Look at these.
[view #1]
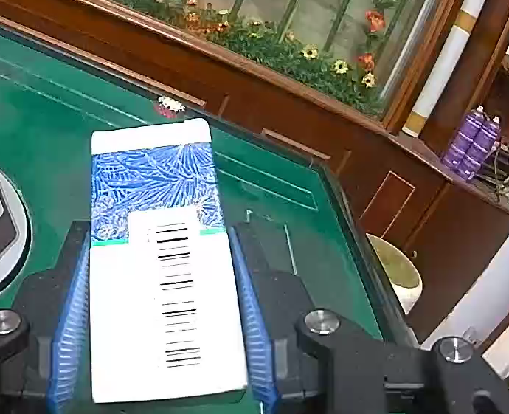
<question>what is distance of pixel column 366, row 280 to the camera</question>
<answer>~45.8 centimetres</answer>
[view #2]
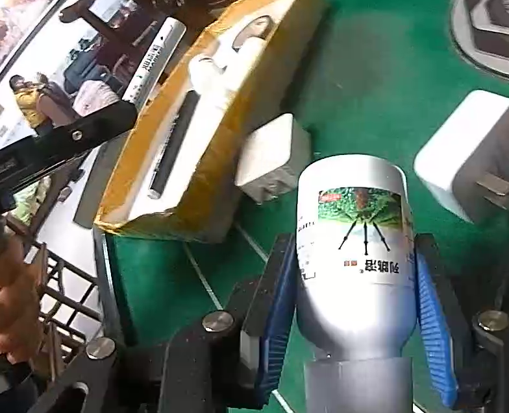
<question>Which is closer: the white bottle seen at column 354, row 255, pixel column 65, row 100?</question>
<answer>The white bottle seen at column 354, row 255</answer>
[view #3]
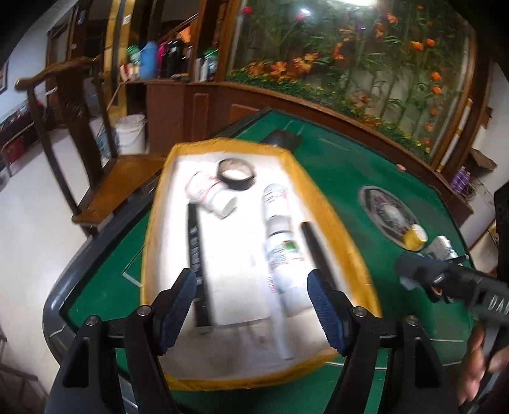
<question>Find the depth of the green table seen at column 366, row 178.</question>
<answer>~42.6 centimetres</answer>
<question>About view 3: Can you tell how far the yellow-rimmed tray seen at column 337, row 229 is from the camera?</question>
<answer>~20.4 centimetres</answer>
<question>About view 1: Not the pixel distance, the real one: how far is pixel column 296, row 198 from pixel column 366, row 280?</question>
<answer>~15.1 centimetres</answer>
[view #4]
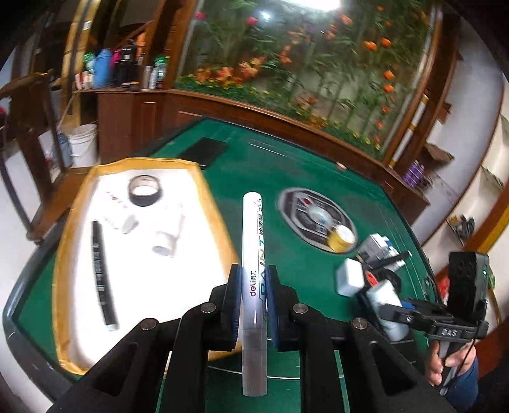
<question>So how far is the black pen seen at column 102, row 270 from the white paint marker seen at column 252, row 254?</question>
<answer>~18.0 centimetres</answer>
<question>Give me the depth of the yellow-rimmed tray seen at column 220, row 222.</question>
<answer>~22.6 centimetres</answer>
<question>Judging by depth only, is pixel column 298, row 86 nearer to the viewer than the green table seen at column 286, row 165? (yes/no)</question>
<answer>No</answer>
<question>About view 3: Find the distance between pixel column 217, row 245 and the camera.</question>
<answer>~20.6 centimetres</answer>
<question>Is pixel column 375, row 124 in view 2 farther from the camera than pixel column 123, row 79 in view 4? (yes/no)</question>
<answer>No</answer>
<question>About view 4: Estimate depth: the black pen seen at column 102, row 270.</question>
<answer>~16.9 centimetres</answer>
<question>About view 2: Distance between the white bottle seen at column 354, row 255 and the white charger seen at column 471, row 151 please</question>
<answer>~7.2 centimetres</answer>
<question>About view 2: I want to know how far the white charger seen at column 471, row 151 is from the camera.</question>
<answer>~13.4 centimetres</answer>
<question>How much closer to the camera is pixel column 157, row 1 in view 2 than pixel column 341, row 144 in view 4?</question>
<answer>31.3 centimetres</answer>
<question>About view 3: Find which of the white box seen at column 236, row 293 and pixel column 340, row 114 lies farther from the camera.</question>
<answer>Pixel column 340, row 114</answer>
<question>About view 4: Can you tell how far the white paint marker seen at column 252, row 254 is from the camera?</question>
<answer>~12.4 centimetres</answer>
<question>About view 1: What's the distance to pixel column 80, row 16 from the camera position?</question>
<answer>~112.1 centimetres</answer>
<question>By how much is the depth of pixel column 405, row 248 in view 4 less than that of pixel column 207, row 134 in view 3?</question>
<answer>105.4 centimetres</answer>
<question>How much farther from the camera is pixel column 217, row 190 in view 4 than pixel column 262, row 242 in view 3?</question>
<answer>13.9 centimetres</answer>
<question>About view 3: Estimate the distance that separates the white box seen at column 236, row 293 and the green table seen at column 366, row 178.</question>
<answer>~43.2 centimetres</answer>
